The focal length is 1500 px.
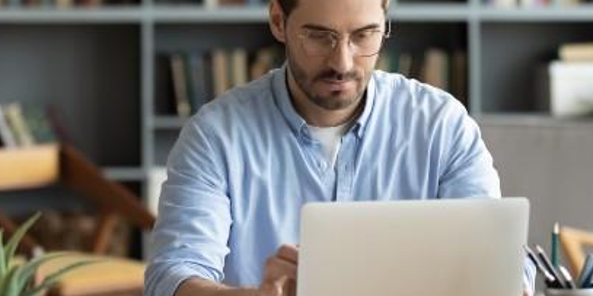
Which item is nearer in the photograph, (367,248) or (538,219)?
(367,248)

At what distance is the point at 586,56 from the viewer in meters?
5.48

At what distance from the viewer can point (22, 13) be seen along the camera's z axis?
17.2 feet

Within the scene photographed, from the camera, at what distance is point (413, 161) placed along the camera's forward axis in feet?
8.34

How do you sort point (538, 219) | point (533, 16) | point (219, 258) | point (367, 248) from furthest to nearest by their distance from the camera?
1. point (533, 16)
2. point (538, 219)
3. point (219, 258)
4. point (367, 248)

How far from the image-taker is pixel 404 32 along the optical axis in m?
5.71

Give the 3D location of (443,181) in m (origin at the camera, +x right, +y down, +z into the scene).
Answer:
(0.25, 0.06, 2.56)

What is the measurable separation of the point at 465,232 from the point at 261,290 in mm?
297

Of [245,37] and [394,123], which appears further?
[245,37]

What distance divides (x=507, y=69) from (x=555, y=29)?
0.24m

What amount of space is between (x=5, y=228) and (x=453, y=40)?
2272 mm

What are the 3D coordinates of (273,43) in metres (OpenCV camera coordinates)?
(-0.09, -0.40, 5.65)

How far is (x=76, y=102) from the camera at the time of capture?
222 inches

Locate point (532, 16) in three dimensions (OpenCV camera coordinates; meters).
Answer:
(0.85, -0.47, 5.38)

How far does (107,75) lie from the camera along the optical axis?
5.65m

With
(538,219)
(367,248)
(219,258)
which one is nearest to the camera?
(367,248)

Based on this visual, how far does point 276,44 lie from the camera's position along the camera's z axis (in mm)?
5616

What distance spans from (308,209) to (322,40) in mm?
628

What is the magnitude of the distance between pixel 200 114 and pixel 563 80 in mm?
3155

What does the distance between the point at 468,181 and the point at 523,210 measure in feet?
2.22

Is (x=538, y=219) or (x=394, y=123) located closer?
(x=394, y=123)

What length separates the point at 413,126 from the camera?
2553 mm

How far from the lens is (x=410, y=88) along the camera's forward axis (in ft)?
8.55
